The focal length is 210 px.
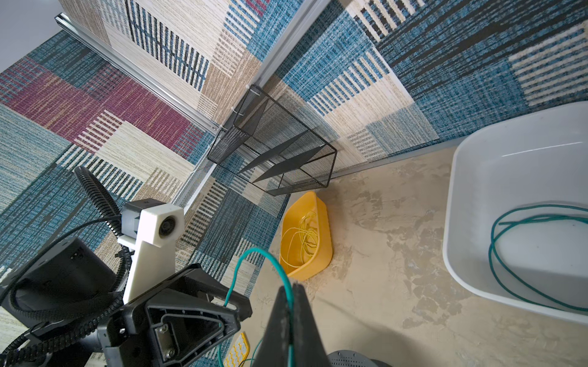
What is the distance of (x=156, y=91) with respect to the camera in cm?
75.8

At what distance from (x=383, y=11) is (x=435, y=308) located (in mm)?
450

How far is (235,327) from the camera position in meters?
0.172

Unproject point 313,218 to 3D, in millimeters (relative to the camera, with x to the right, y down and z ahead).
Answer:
(76, 116, 690)

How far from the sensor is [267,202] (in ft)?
3.113

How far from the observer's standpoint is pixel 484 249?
12.05 inches

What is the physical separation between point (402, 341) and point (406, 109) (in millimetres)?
418

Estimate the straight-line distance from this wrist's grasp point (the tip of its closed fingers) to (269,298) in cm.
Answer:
65.1

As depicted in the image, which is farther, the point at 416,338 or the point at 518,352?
the point at 416,338

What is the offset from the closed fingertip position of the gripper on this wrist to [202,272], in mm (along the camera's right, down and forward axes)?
(-97, 45, 134)

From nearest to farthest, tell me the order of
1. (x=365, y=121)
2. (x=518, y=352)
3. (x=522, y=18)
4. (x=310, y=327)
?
(x=310, y=327) → (x=518, y=352) → (x=522, y=18) → (x=365, y=121)

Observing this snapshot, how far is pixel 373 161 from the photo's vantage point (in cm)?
63.5

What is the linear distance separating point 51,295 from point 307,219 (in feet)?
1.929

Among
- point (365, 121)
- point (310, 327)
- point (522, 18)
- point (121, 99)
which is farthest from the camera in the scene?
point (121, 99)

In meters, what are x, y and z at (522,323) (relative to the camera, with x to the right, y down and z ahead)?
(0.276, 0.158, 0.245)

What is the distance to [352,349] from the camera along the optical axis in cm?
38.2

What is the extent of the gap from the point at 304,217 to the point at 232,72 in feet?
1.550

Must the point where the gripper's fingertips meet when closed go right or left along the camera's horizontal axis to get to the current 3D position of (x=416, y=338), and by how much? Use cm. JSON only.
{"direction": "right", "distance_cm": 19.4}

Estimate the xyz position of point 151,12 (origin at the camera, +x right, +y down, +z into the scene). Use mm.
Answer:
(-335, -380, 497)

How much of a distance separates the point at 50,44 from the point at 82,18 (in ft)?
0.433

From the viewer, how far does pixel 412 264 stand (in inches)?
14.86

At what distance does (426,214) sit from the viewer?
404 millimetres

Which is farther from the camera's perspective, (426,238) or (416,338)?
(426,238)

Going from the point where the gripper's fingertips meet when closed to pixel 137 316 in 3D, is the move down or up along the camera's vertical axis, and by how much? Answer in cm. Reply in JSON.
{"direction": "down", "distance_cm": 5.4}

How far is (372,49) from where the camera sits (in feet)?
1.283

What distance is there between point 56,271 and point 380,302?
452mm

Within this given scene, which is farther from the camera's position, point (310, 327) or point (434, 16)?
point (434, 16)
